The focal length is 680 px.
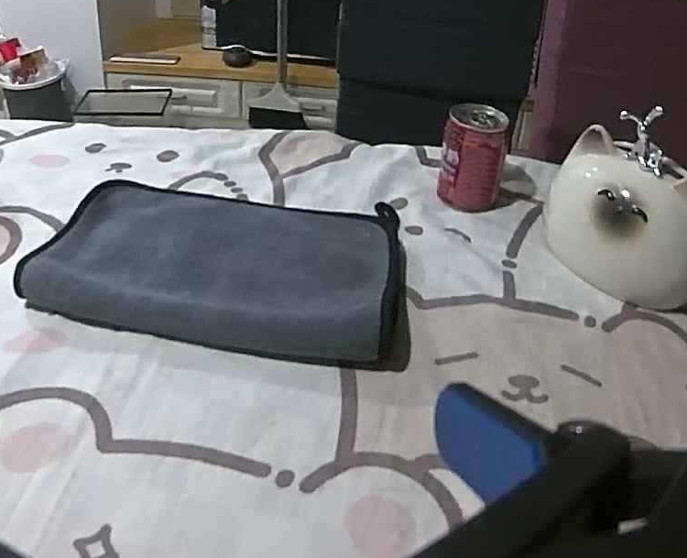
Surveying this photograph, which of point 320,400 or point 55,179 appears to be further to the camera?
point 55,179

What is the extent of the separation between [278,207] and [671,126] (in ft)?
5.551

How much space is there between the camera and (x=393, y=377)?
0.487m

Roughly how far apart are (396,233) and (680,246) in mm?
254

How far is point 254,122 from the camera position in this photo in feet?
7.314

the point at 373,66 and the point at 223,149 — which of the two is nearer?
the point at 223,149

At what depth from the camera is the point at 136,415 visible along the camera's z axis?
1.430ft

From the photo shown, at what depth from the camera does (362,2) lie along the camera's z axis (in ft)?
3.921

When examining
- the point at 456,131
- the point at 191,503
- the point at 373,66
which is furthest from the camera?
the point at 373,66

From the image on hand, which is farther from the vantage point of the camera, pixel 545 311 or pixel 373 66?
pixel 373 66

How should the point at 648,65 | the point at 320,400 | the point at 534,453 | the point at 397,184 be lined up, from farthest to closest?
the point at 648,65
the point at 397,184
the point at 320,400
the point at 534,453

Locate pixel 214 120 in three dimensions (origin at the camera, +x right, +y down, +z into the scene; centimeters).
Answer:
(-44.4, -55.5, 231.1)

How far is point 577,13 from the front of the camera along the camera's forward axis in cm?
166.8

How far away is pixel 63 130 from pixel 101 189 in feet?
0.605

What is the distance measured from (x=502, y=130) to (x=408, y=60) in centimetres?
69.2

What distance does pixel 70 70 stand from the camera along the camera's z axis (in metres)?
2.232

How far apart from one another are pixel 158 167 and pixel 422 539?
0.476 m

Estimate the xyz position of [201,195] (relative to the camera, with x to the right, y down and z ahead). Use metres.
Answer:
(-0.135, -0.080, 0.640)

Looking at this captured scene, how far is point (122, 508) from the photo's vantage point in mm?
377

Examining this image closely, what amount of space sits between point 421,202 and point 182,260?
248 mm

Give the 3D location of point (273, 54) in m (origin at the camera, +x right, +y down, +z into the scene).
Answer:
(-0.225, -0.759, 2.216)

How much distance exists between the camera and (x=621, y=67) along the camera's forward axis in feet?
5.780

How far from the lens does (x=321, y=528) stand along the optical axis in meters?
0.383
